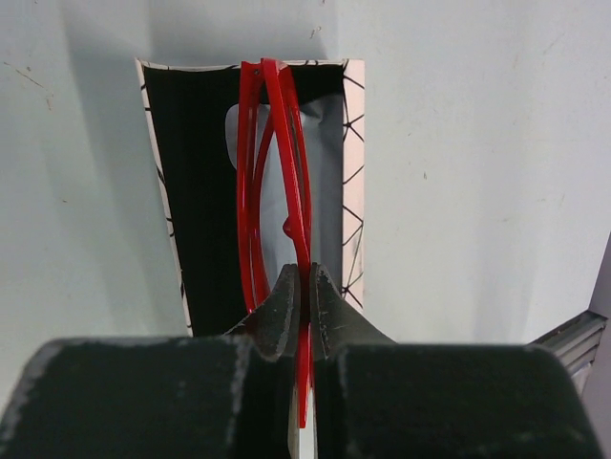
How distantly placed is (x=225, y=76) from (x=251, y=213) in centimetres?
6.0

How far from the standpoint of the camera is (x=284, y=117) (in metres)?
0.114

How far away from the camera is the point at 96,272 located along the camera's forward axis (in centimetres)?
15.4

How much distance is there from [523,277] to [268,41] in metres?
0.342

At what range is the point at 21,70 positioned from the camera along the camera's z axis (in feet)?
0.409

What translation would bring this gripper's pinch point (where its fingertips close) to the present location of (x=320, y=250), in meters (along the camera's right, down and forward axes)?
(0.007, -0.007, 0.053)

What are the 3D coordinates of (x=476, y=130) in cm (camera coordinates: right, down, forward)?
(12.2, -7.4, 27.0)

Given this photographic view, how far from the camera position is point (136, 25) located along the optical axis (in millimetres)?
139

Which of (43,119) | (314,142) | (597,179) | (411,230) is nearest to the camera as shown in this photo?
(43,119)

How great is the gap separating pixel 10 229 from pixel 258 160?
0.307 ft

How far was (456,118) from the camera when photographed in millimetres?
254

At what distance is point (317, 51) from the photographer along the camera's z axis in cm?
18.3

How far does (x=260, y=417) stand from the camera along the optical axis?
4.6cm

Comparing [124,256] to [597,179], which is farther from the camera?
[597,179]

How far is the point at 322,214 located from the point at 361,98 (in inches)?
2.40

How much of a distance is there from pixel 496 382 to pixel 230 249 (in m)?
0.140

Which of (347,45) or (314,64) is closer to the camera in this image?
(314,64)

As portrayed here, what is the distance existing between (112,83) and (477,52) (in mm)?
226

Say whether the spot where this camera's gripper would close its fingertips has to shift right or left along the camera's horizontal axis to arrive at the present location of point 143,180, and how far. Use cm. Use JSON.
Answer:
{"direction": "left", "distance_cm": 6.8}

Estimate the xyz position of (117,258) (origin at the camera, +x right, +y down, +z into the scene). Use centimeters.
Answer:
(-8.2, 1.1, 15.8)

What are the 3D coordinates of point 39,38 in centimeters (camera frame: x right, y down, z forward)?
(-9.1, -6.5, 12.5)

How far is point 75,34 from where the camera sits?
130 mm

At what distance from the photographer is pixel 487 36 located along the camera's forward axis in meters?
0.250

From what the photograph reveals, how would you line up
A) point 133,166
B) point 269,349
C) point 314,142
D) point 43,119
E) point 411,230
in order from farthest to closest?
point 411,230, point 314,142, point 133,166, point 43,119, point 269,349

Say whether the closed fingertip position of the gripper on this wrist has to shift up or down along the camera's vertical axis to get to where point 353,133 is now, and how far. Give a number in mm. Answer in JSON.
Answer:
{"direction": "up", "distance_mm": 62}

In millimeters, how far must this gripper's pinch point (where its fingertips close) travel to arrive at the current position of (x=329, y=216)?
49

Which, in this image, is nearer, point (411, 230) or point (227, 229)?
point (227, 229)
